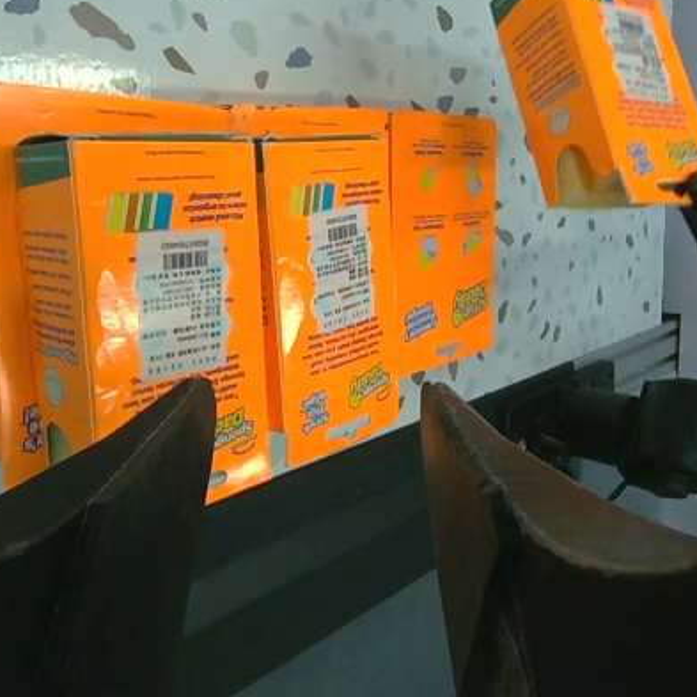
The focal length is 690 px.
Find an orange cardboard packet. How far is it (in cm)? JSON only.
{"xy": [612, 116], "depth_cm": 30.0}
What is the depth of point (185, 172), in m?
0.232
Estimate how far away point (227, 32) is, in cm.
34.8
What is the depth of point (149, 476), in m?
0.099
